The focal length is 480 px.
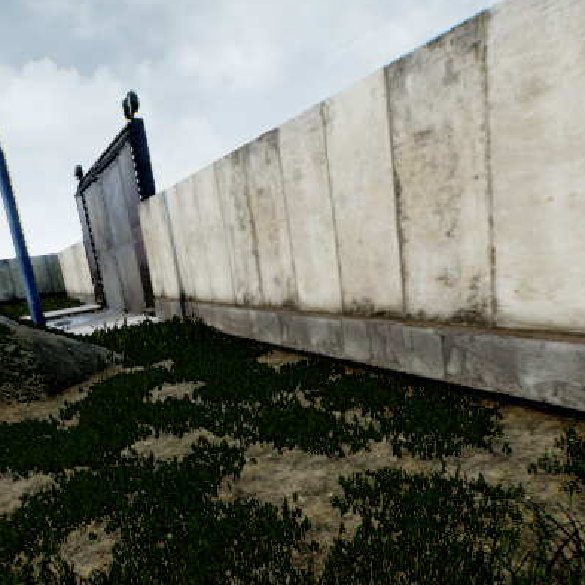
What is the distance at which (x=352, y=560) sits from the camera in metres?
2.86

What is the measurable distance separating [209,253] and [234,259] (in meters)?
1.28

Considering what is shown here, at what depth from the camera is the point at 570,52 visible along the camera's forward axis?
424 cm

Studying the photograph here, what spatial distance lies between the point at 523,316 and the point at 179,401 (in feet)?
14.4

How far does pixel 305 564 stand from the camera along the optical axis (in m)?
2.89

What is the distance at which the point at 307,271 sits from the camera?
782 centimetres

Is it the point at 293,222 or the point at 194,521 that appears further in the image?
the point at 293,222

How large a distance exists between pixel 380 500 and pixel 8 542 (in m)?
2.87

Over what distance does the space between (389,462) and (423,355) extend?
205 centimetres

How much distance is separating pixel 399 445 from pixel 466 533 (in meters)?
1.45

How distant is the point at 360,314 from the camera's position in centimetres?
687

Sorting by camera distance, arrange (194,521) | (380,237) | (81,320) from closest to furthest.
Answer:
(194,521) < (380,237) < (81,320)

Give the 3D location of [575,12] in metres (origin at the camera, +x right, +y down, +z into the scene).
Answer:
(2.19, -2.15, 4.18)

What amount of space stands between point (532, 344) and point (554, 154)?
5.61ft

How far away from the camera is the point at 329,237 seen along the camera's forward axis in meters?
7.20

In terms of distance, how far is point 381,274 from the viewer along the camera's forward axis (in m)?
6.40

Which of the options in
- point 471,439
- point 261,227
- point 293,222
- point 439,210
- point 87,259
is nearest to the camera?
point 471,439

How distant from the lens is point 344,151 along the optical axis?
6.65 meters

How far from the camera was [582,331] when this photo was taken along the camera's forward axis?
4389 mm

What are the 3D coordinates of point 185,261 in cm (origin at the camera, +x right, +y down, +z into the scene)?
(-281, -78, 1241)

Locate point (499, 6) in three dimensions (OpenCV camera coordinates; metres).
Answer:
(1.80, -2.48, 4.68)

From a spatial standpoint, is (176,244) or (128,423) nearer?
(128,423)
